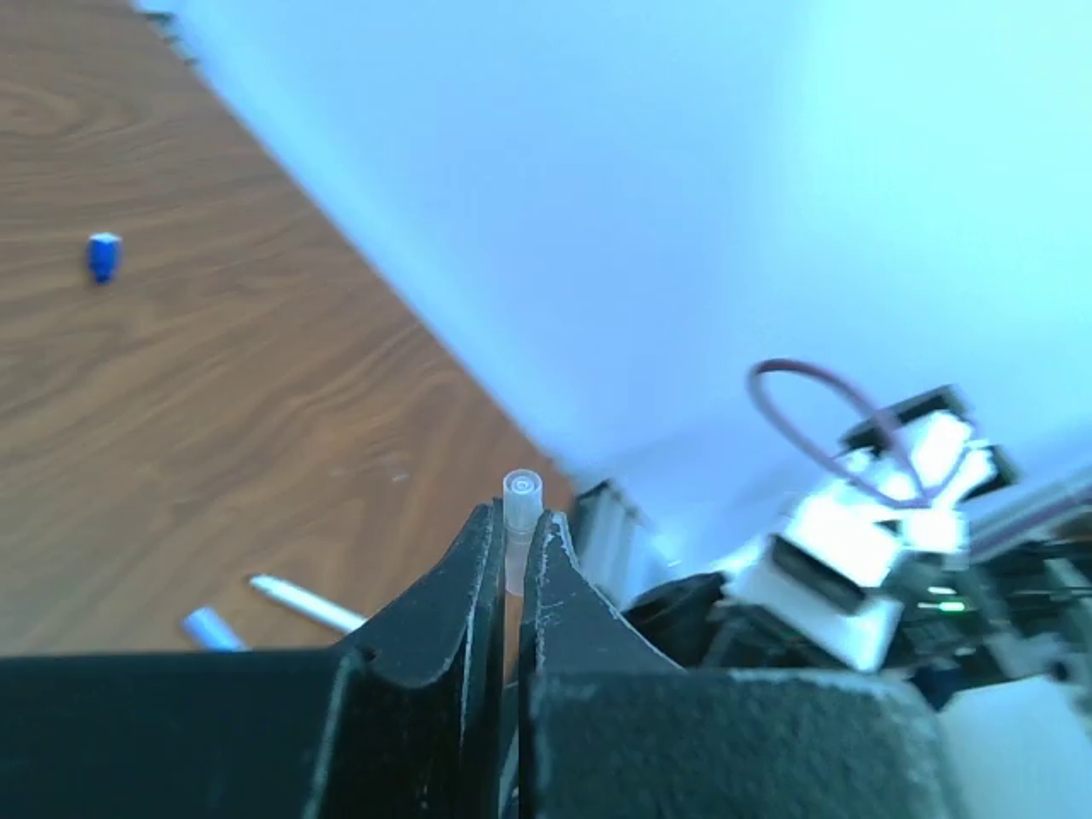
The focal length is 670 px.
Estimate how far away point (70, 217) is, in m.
0.46
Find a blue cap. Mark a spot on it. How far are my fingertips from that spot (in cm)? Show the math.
Where the fingertips would meet: at (520, 525), depth ≈ 14.8 cm
Blue cap: at (104, 256), depth ≈ 44.3 cm
Ahead = object depth - fingertip depth = 44.3 - 14.8 = 29.5 cm
Right of the fingertips ≈ -29.6 cm
Down from the fingertips ≈ -13.1 cm
Distance = sqrt(ahead^2 + right^2 + down^2) = sqrt(29.5^2 + (-29.6)^2 + (-13.1)^2) = 43.8 cm
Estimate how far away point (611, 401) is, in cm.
80.3
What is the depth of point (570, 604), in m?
0.09
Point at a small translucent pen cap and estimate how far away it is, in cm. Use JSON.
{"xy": [519, 499], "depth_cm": 13.4}
